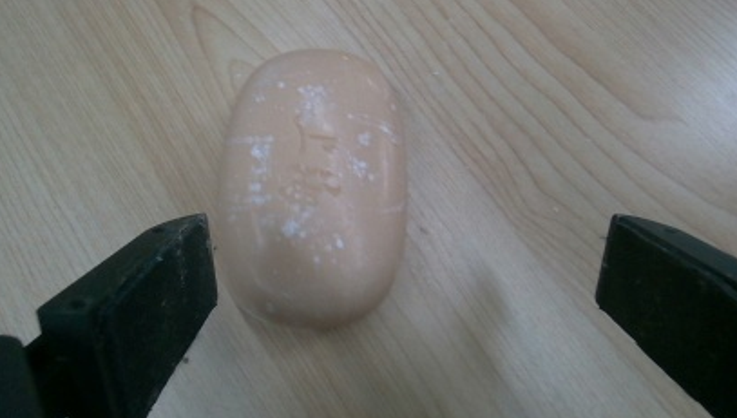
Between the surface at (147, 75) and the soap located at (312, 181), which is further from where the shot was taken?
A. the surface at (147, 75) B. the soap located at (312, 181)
A
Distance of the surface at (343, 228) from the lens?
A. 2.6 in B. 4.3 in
B
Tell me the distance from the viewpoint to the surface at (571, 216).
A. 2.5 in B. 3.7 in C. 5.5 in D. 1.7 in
C
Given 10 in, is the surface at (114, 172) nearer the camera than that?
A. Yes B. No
A
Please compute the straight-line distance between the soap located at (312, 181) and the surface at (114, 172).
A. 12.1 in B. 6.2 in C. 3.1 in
C
